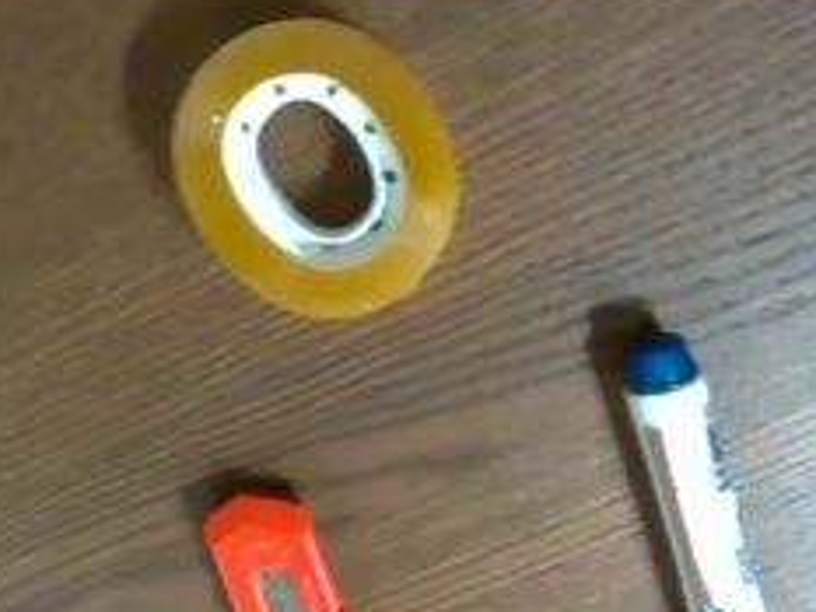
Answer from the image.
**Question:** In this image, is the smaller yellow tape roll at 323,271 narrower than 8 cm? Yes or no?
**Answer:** yes

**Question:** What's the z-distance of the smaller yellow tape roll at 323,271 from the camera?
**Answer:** 22.5 cm

